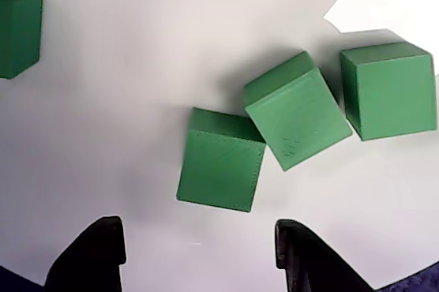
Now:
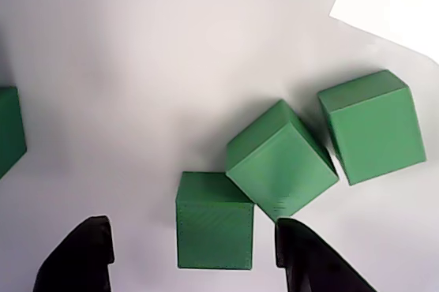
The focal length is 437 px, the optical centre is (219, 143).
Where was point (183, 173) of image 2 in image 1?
[194, 108]
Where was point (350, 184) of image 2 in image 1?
[363, 139]
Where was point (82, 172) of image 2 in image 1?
[90, 91]
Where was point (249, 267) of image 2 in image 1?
[249, 210]
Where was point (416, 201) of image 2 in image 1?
[410, 180]
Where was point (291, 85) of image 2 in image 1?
[314, 41]
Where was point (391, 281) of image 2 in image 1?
[374, 259]
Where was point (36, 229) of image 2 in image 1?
[27, 147]
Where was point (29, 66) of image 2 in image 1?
out of view
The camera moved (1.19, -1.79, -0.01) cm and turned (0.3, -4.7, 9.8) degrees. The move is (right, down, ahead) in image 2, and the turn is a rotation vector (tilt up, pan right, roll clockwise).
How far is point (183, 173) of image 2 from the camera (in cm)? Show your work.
Match in image 1: (194, 108)
Lens distortion: small
With the camera's turn undone = (194, 108) rotated by (-0.3, 4.7, -9.8) degrees = (224, 112)
Shift in y = 112 − 173 = -61 px
Pixels from centre = 112 − 143 = -31 px
Depth = (focal length × move down − pixels from centre × move ahead) / shift = (437 × (-1.79) − (-31) × (-0.01)) / (-61) = (-782.23 − 0.31) / (-61) = -782.54 / (-61) = 12.8 cm
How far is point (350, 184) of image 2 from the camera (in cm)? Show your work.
Match in image 1: (363, 139)
Lens distortion: too large to triangulate
Depth by eye ≈ 10.6 cm
